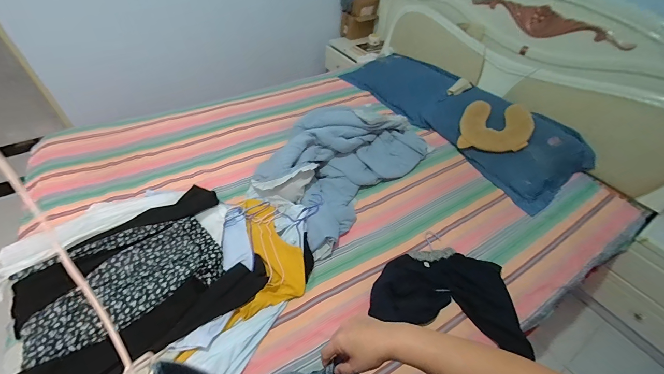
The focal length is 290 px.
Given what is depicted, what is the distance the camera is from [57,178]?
1.243 meters

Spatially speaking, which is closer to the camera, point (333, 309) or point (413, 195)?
point (333, 309)

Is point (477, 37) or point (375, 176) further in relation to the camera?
point (477, 37)

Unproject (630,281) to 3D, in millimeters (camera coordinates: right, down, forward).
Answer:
(1288, 409, 1258)

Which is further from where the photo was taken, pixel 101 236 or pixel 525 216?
pixel 525 216

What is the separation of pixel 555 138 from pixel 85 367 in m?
1.968

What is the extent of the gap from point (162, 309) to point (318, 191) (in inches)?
25.79

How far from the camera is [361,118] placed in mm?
1271

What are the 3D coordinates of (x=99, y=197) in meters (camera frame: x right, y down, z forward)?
(-0.943, 0.043, 1.178)

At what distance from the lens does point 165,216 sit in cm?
105.2

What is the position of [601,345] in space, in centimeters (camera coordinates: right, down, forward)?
(129.7, 76.3, 140.3)

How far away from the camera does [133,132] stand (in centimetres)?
151.2

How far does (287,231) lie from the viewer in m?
1.046

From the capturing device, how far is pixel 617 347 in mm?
1373

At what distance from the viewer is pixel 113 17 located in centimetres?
191.1

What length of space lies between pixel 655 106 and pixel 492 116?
0.656 m

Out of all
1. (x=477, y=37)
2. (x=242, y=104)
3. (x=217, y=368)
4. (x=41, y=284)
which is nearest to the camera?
(x=217, y=368)

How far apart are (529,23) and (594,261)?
155.4 cm

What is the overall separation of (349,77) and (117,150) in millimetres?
1479

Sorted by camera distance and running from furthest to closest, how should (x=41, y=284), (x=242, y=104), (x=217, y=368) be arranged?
(x=242, y=104) > (x=41, y=284) > (x=217, y=368)

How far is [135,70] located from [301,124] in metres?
1.566

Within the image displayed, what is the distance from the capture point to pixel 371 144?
1.365 meters

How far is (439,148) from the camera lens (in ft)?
5.169
